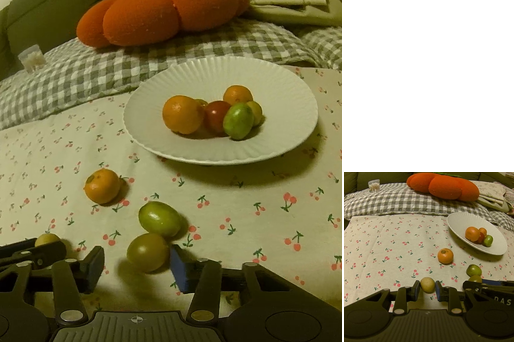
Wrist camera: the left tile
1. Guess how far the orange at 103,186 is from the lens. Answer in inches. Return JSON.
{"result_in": 8}
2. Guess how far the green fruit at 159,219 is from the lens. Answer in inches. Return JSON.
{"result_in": 7}
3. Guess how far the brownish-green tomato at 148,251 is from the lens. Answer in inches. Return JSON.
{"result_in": 6}
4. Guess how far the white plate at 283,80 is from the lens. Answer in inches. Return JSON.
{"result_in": 8}
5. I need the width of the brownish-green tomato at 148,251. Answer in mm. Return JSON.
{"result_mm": 29}
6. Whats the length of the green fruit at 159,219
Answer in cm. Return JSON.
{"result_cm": 4}
